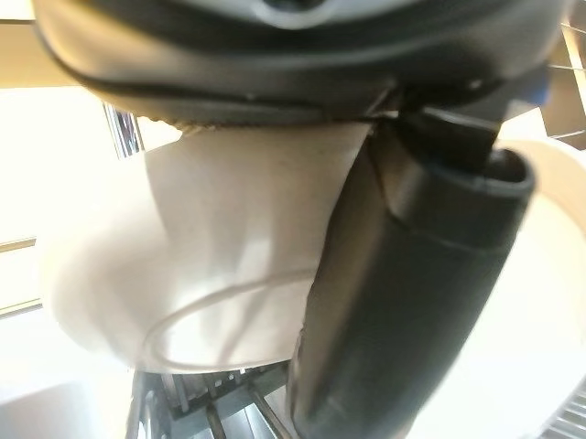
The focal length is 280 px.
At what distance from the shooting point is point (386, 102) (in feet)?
0.183

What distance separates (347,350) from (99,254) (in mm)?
87

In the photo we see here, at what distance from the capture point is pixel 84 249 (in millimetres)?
93

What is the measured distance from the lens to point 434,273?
60mm

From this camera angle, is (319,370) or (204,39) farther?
(319,370)

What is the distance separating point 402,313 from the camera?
0.216ft

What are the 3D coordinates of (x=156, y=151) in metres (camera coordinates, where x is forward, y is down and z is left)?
(0.079, -0.023, 0.043)

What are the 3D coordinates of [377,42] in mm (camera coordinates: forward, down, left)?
(45, -31, -11)

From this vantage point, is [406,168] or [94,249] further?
[94,249]

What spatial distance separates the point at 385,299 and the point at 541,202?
4.78 inches

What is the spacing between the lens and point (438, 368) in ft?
0.240

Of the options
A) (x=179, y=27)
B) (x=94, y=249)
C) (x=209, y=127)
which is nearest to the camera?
(x=179, y=27)

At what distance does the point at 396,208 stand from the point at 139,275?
0.088 meters

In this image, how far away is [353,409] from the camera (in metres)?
0.075

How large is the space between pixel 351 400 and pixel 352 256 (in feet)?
0.128

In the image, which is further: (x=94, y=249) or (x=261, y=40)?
(x=94, y=249)

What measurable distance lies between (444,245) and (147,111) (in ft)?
0.226

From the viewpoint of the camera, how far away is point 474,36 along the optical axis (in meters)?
0.043

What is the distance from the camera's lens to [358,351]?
71 millimetres

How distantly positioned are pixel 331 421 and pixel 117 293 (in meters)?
0.083

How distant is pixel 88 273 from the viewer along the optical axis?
3.82 inches

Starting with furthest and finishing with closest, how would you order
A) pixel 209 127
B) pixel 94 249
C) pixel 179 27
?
pixel 94 249 → pixel 209 127 → pixel 179 27

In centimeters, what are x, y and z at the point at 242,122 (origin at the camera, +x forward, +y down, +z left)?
(6.5, -2.6, 1.5)
